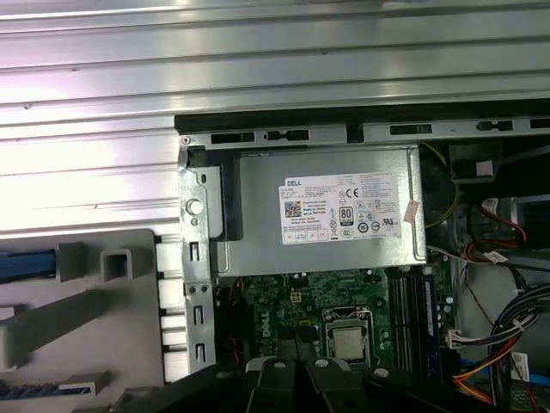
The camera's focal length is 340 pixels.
Question: What's the power supply at [318, 212]'s width? Measure in centimeters. Leave out the unit.
Answer: 7.9

Question: What length does the power supply at [318, 212] have? Measure in centimeters. Leave out the unit.
Answer: 12.9

Question: Give me the depth of the power supply at [318, 212]. Measure in centimeters. Leave out the unit.
Answer: 22.0

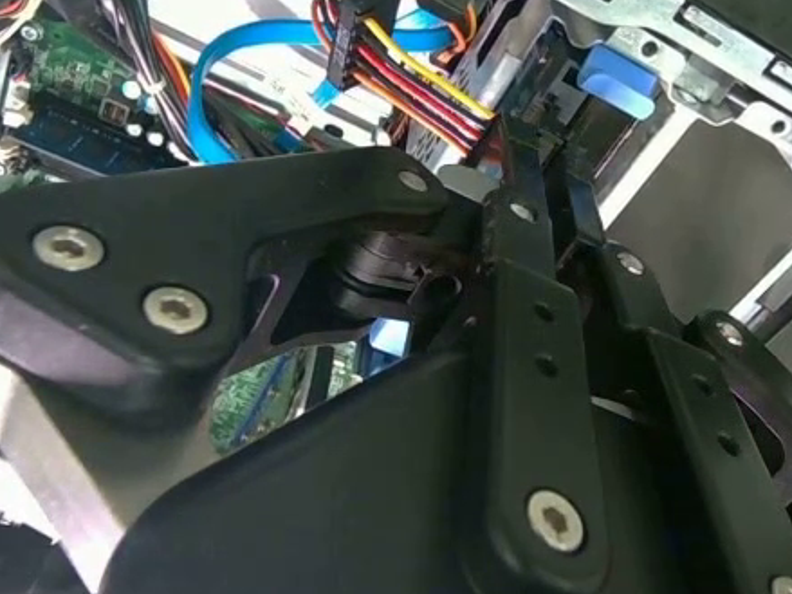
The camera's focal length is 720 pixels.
Question: What's the blue carrier at [617, 78]'s width? Measure in centimeters. Leave out the unit.
Answer: 1.0

Question: What length does the blue carrier at [617, 78] have? Measure in centimeters. Leave out the unit.
Answer: 1.6

Question: Give me the depth of the blue carrier at [617, 78]. Measure in centimeters. Leave out the unit.
Answer: 14.9

